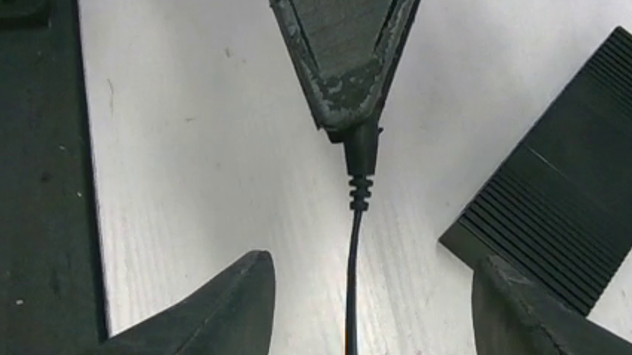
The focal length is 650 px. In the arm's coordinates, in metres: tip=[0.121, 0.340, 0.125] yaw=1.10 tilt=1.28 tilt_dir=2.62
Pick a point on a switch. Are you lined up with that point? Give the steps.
Switch: at (585, 189)
Going straight down, the gripper lands at: (325, 352)
Gap right in the picture ~ 0.108 m
Gap up in the picture ~ 0.068 m
Picture right, in the arm's axes = (cos(yaw), sin(yaw)) = (cos(1.10), sin(1.10)) = (0.454, 0.891)
Picture up, in the arm's axes = (-sin(yaw), cos(yaw)) = (-0.891, 0.454)
Move = gap right * picture right + gap up * picture up = 0.108 * (0.454, 0.891) + 0.068 * (-0.891, 0.454) = (-0.012, 0.127) m
New position = tip + move = (0.121, 0.340) + (-0.012, 0.127) = (0.109, 0.467) m
Distance to move = sqrt((-0.012)**2 + 0.127**2) = 0.128 m
Lined up (within 0.02 m)? 0.128 >= 0.02, so no
